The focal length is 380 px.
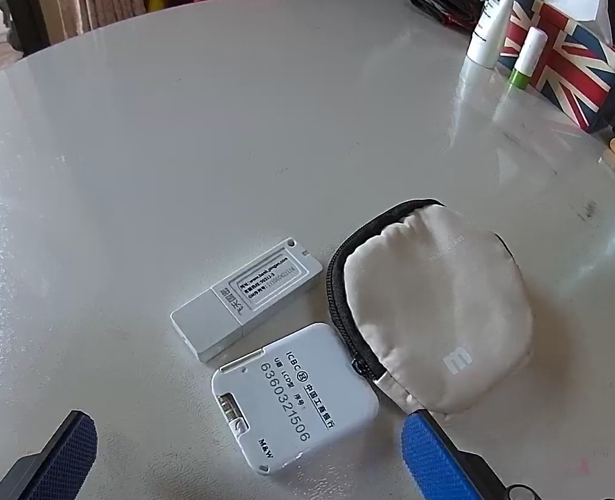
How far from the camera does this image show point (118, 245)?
150mm

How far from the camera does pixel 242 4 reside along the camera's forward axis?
1.133ft

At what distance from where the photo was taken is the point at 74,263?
0.141 m

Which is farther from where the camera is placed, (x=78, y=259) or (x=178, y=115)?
(x=178, y=115)

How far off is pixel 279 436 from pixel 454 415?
6.7 centimetres

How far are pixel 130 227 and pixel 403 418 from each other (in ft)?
0.450

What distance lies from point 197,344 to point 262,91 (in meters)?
0.175

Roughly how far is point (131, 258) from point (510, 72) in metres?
0.395

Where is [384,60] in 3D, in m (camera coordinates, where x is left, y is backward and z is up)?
(-0.069, -0.286, 0.159)

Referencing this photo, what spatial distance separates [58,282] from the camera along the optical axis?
0.443ft

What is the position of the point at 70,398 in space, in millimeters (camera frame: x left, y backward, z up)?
(84, -108, -51)

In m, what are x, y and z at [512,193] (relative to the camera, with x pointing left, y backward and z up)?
(-0.126, -0.207, 0.039)

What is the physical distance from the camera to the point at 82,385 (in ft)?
0.368

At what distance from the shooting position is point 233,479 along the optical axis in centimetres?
10.3

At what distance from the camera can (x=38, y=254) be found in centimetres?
14.2

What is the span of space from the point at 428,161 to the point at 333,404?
5.94 inches

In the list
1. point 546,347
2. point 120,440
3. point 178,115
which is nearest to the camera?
point 120,440

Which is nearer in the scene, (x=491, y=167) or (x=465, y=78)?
(x=491, y=167)

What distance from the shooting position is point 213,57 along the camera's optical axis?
25.9 cm

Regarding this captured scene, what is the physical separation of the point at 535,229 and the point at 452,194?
56 mm

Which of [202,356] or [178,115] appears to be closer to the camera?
[202,356]

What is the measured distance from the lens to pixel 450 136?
0.755 feet

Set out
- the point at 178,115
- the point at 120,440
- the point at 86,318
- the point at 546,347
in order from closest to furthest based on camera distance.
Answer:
the point at 120,440, the point at 86,318, the point at 546,347, the point at 178,115
